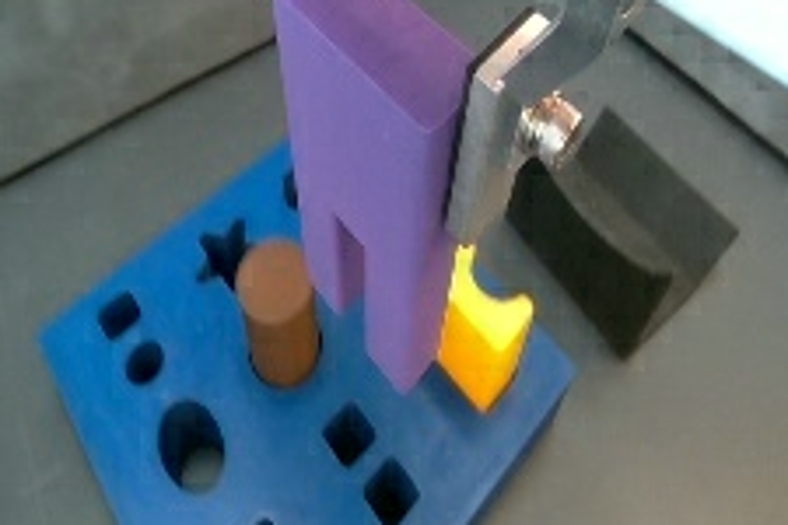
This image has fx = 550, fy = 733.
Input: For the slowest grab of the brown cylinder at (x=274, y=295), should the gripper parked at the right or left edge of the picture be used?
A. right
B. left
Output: A
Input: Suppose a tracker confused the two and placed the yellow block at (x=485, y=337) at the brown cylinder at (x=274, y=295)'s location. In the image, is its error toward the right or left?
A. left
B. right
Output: A
